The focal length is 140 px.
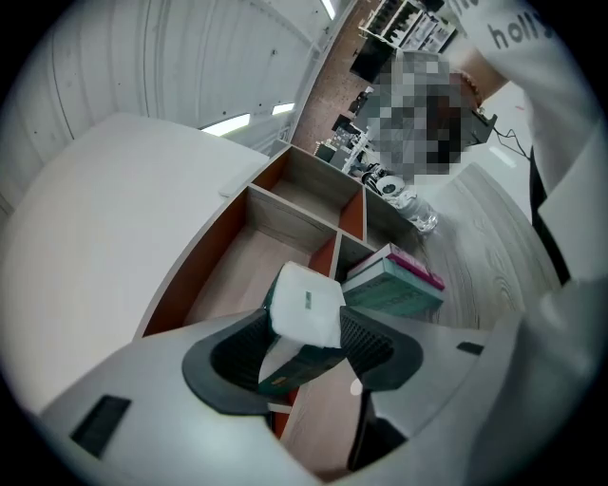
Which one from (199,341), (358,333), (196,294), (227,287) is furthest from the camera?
(227,287)

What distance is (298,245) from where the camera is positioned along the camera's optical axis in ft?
1.224

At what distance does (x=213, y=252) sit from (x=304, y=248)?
0.217m

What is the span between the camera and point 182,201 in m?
0.322

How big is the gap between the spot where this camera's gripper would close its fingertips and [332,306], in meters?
0.016

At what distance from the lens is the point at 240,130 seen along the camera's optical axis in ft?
7.601

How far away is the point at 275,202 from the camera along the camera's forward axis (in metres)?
0.278

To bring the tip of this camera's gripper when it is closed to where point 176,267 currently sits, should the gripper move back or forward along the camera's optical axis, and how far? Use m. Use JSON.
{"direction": "forward", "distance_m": 0.042}

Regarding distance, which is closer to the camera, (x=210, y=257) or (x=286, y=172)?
(x=210, y=257)

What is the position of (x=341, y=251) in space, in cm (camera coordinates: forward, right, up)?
(34.0, 9.1, -2.7)

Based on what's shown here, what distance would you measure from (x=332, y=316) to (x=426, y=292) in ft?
1.046

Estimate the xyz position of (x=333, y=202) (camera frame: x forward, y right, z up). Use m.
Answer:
(0.539, 0.116, 0.145)

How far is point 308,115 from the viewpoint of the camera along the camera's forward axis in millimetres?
4025

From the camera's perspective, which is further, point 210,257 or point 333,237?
point 333,237

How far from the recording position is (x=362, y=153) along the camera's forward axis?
8.505 feet

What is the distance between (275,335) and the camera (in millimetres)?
78

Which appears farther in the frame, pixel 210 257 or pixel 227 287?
pixel 227 287

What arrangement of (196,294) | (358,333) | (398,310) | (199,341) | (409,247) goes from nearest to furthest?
(199,341)
(358,333)
(196,294)
(398,310)
(409,247)

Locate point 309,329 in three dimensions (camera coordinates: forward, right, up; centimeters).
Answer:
(8.5, 0.3, -5.9)

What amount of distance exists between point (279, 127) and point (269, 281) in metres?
5.123

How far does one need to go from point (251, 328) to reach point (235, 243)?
11.82 inches

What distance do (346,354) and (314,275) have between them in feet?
0.206

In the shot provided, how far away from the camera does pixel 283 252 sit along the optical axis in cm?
37.1

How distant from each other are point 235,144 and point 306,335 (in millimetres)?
716

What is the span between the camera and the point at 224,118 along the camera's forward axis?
1762 millimetres

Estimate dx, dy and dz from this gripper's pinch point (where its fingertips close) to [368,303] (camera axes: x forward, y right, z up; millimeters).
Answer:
(232, 161, -114)

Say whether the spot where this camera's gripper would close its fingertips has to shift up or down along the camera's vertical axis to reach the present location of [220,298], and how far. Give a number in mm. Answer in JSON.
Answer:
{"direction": "down", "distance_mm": 69}
